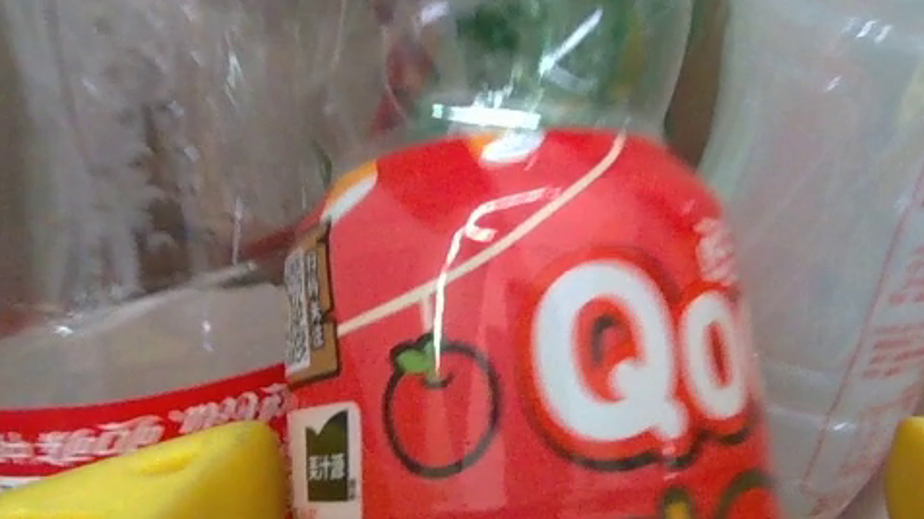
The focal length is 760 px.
tip-to-bottle at (525, 428) offset ... Left 0.3 inches / up 0.5 inches / back 0.3 inches.
